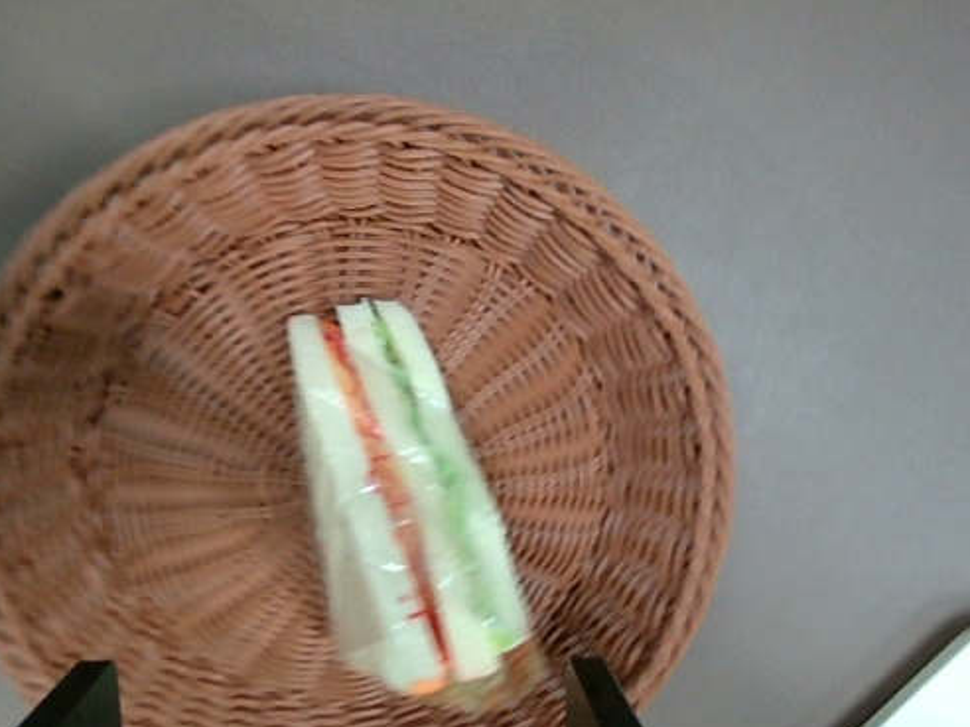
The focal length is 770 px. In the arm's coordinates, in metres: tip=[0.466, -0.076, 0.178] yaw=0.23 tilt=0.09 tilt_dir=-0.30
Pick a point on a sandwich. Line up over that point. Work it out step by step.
Sandwich: pixel (401, 503)
Going straight down, the gripper lands at: (379, 532)
Offset right in the picture ≈ 0.008 m
Offset up in the picture ≈ 0.006 m
Picture right, in the arm's axes = (cos(yaw), sin(yaw)) = (cos(0.23), sin(0.23)) = (0.974, 0.228)
Picture up, in the arm's axes = (-sin(yaw), cos(yaw)) = (-0.228, 0.974)
Move = offset right × picture right + offset up × picture up = 0.008 × (0.974, 0.228) + 0.006 × (-0.228, 0.974) = (0.006, 0.008) m
Goal = tip + move = (0.466, -0.076) + (0.006, 0.008) = (0.472, -0.068) m
Distance to move = √(0.006² + 0.008²) = 0.010 m
Lined up to begin with (within 0.02 m)? 0.010 < 0.02, so yes
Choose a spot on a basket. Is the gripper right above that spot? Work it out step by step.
Basket: pixel (119, 469)
Going straight down, the gripper lands at: (379, 532)
Offset right in the picture ≈ -0.106 m
Offset up in the picture ≈ 0.000 m
Picture right, in the arm's axes = (cos(yaw), sin(yaw)) = (cos(0.23), sin(0.23)) = (0.974, 0.228)
Picture up, in the arm's axes = (-sin(yaw), cos(yaw)) = (-0.228, 0.974)
Move = offset right × picture right + offset up × picture up = -0.106 × (0.974, 0.228) + 0.000 × (-0.228, 0.974) = (-0.103, -0.024) m
Goal = tip + move = (0.466, -0.076) + (-0.103, -0.024) = (0.363, -0.100) m
Distance to move = √((-0.103)² + (-0.024)²) = 0.106 m
Lined up (within 0.02 m)? 0.106 ≥ 0.02, so no
